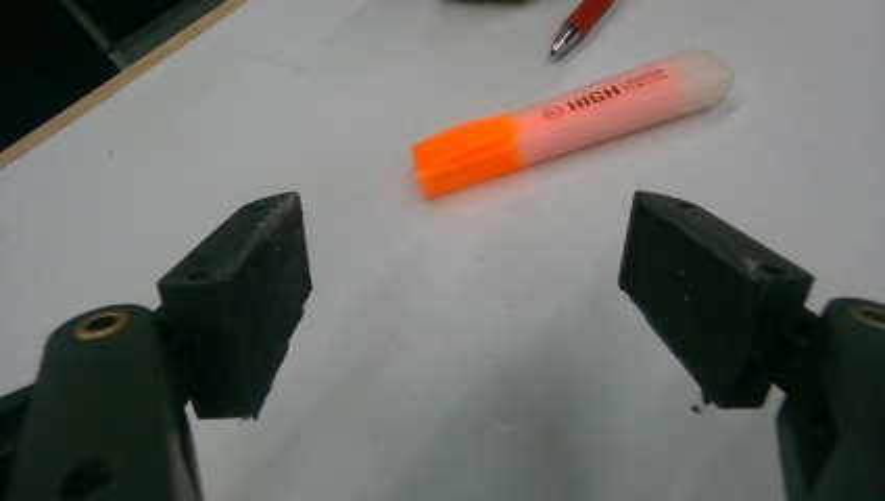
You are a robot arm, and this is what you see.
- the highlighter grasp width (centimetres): 2.2
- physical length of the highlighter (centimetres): 12.0
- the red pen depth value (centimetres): 21.2
